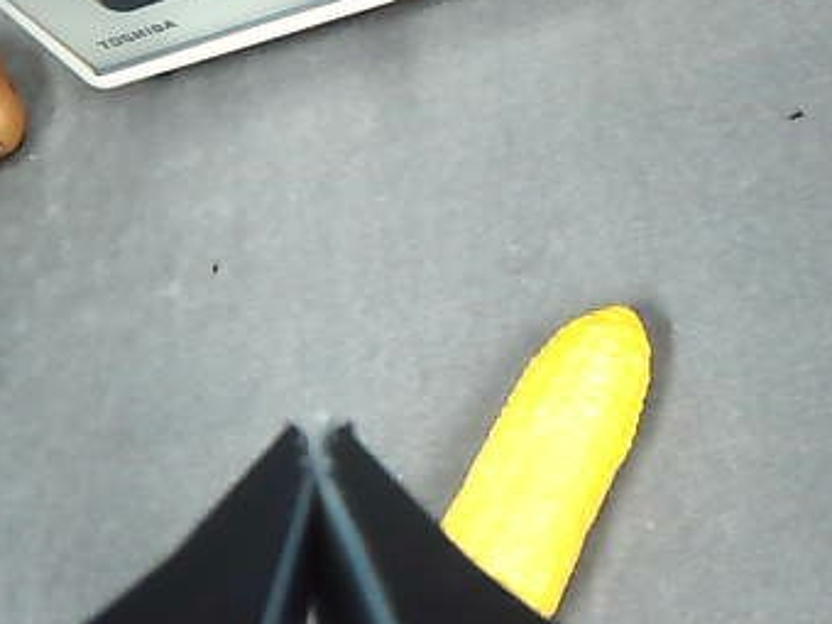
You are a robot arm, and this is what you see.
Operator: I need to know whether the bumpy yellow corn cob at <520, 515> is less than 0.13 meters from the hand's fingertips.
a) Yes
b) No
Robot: b
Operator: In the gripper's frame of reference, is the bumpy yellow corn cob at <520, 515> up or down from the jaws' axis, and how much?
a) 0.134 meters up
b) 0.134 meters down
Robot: b
